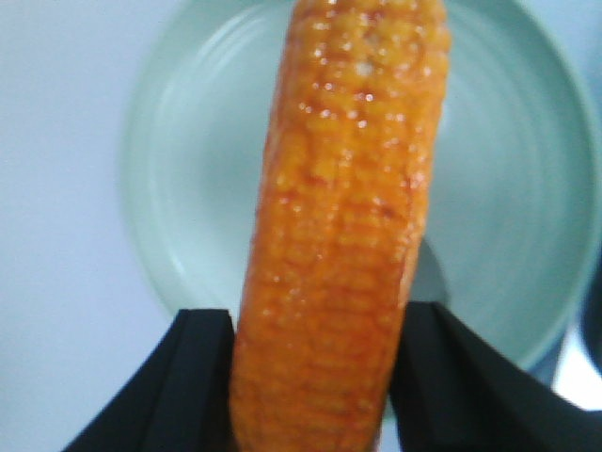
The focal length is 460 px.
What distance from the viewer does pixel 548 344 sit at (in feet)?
0.546

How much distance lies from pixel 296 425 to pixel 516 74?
159mm

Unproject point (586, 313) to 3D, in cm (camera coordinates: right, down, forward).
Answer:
(9.9, 3.4, 16.1)

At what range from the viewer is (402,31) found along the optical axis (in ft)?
0.284

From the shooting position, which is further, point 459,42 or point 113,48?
point 113,48

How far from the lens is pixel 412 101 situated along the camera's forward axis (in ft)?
0.286

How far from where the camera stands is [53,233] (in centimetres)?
25.7

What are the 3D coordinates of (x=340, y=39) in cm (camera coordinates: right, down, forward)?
(0.8, -3.3, 8.7)

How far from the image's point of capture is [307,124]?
87mm

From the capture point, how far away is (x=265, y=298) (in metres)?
0.089

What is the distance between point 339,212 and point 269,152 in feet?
0.064

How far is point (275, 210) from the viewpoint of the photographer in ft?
0.292

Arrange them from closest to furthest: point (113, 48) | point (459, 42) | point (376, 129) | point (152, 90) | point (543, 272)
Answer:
point (376, 129) < point (543, 272) < point (459, 42) < point (152, 90) < point (113, 48)

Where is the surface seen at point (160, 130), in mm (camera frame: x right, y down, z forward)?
(-67, -41, 225)

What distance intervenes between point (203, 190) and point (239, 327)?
14.0cm

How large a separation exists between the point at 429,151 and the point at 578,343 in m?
0.117

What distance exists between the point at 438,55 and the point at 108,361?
0.753 ft

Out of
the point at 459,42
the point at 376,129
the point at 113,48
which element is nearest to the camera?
the point at 376,129

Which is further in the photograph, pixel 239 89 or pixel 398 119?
pixel 239 89

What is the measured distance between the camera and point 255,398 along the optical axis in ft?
0.297

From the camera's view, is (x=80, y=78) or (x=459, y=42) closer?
(x=459, y=42)

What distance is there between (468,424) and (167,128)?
0.189m

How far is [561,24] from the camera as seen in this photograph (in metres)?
0.195
